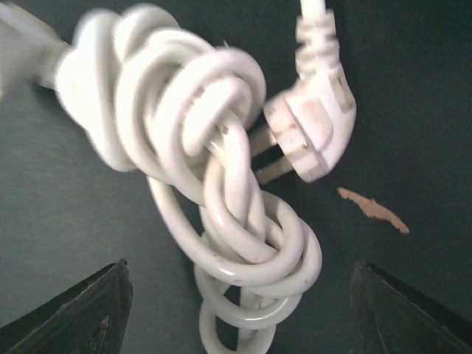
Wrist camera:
| finger-to-loose white plug seen at column 314, row 137 gap | 2.1in. |
